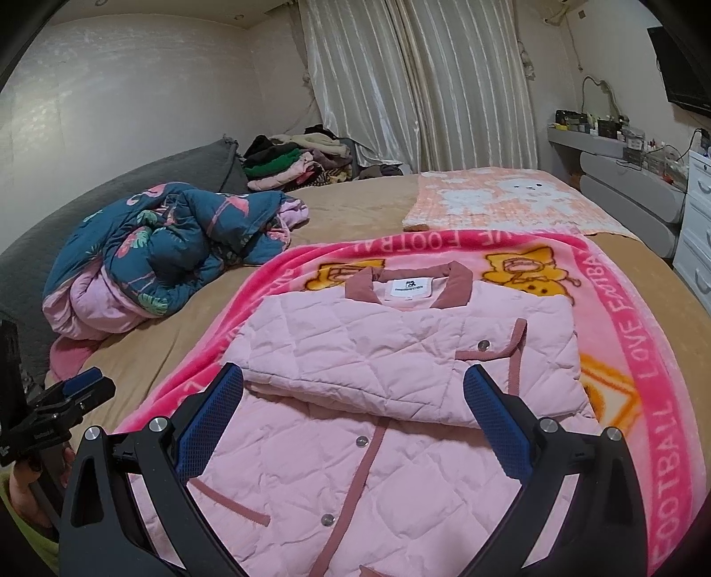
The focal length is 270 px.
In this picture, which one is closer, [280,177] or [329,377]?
[329,377]

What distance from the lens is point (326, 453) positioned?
0.851 feet

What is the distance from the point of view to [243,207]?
86.3 centimetres

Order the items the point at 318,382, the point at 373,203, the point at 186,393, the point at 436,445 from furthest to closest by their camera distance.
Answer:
1. the point at 373,203
2. the point at 186,393
3. the point at 318,382
4. the point at 436,445

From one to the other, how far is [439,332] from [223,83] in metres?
2.883

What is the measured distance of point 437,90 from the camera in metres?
1.914

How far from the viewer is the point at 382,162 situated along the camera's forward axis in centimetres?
233.9

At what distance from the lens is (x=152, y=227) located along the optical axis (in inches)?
31.18

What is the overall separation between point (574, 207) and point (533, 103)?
2029mm

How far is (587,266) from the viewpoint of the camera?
1.374 ft

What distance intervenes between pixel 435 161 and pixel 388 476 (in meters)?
2.621

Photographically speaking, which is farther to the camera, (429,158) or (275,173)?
(429,158)

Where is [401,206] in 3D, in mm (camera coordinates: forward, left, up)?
(1037, -191, 340)

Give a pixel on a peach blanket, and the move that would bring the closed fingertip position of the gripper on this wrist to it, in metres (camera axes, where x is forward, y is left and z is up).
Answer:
[502,200], offset (0.741, -0.558, 0.378)

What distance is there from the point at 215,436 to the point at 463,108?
2.780 m

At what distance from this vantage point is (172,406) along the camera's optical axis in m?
0.373

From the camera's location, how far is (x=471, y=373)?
0.341ft

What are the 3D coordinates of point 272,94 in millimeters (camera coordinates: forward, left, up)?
(2330, 890, 2177)
